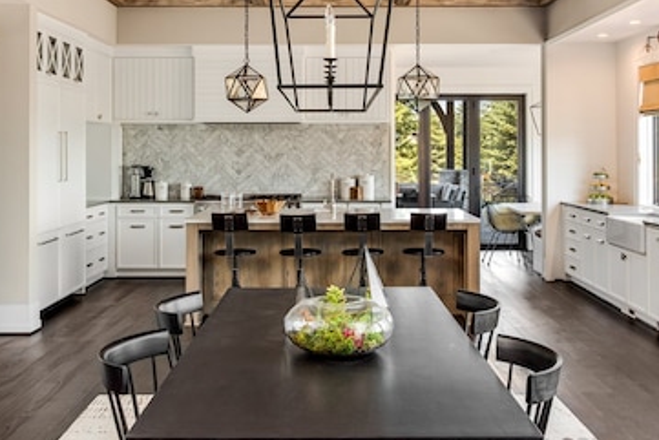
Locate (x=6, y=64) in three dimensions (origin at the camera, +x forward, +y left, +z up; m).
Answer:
(5.29, 2.65, 1.28)

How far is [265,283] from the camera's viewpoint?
583 cm

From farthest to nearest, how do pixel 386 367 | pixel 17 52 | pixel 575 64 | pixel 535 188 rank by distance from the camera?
pixel 535 188
pixel 575 64
pixel 17 52
pixel 386 367

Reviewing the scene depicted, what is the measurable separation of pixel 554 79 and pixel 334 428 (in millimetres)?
6420

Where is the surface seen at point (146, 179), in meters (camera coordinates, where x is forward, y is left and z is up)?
(7.80, 2.18, 0.49)

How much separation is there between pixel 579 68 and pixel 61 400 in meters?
6.13

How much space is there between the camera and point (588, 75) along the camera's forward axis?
7.21m

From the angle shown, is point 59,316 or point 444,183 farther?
point 444,183

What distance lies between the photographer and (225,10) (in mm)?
7191

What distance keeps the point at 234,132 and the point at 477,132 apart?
417cm

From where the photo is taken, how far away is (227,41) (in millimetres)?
7202

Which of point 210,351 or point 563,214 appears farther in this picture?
point 563,214

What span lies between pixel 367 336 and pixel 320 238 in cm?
362

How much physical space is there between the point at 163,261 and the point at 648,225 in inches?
199

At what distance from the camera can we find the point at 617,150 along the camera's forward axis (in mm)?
7240

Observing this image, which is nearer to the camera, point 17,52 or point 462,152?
point 17,52

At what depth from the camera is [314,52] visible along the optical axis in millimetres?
7460

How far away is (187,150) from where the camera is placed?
311 inches

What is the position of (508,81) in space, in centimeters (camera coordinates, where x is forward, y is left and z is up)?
(990, -277, 215)

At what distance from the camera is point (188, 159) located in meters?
7.91

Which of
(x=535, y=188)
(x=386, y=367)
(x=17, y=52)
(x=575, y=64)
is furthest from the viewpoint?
(x=535, y=188)

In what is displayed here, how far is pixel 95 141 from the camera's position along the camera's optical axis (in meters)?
7.58

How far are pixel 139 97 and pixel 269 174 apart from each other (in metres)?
1.77
